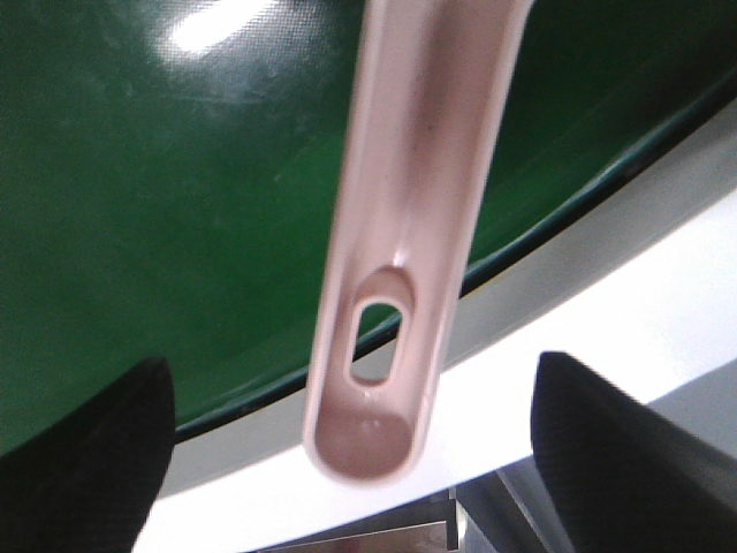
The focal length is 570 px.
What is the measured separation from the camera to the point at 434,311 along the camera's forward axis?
132 mm

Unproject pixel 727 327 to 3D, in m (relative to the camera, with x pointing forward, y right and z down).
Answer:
(0.176, 0.115, 0.023)

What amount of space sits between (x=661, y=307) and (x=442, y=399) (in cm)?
8.1

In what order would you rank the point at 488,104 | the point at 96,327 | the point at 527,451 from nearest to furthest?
the point at 488,104 → the point at 527,451 → the point at 96,327

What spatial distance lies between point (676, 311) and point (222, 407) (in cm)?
21.0

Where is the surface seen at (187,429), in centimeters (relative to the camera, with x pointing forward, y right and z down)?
(29.8, -8.7, 9.2)

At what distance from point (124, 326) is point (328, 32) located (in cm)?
16.9

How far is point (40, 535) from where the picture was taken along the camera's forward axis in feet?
0.223

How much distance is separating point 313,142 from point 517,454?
0.145m

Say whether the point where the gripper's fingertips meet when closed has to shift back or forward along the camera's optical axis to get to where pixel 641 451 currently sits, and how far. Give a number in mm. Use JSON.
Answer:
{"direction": "back", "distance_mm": 41}

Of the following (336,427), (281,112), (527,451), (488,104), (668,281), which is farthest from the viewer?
(527,451)

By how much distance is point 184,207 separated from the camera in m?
0.222

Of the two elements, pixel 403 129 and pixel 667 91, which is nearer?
pixel 403 129

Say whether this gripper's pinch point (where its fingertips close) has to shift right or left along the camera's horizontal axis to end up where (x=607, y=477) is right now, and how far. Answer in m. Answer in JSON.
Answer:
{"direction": "right", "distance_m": 0.039}

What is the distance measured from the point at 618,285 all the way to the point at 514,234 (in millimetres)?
49

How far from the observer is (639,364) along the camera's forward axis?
18.9 centimetres

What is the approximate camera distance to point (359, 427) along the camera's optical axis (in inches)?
5.71

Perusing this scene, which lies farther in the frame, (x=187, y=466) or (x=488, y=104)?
(x=187, y=466)

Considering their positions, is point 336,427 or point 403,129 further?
point 336,427

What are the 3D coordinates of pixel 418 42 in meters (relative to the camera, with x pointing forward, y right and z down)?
(0.113, 0.013, -0.042)

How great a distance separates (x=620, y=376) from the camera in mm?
193

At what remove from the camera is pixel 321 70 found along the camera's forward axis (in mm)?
184

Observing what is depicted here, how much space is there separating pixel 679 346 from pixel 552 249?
4.9 cm

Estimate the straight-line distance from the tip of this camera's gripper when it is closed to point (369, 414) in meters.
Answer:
0.029

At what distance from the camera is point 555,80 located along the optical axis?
0.587 feet

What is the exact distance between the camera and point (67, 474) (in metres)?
0.075

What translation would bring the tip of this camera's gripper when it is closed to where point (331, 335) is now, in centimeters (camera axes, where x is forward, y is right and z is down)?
(0.9, -0.5, -1.1)
